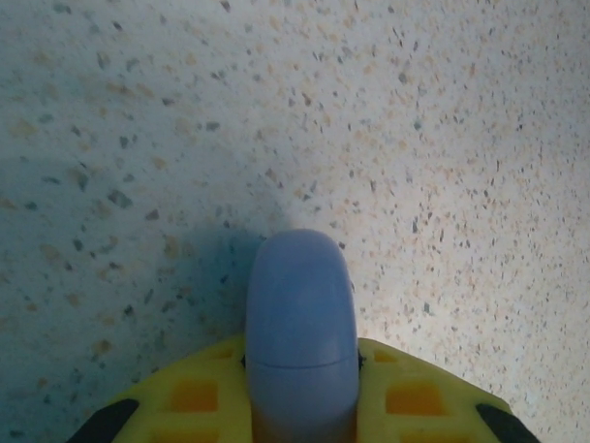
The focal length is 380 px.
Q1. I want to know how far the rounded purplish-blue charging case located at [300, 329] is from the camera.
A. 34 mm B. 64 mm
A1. B.

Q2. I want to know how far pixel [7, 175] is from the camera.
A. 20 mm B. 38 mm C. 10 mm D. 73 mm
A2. D.

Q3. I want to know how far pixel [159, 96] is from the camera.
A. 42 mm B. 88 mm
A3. B.

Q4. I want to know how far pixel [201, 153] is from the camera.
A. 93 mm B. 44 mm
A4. A.

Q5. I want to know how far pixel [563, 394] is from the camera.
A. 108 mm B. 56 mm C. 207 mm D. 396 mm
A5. C.

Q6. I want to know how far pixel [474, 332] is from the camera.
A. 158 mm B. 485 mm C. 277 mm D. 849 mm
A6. A.

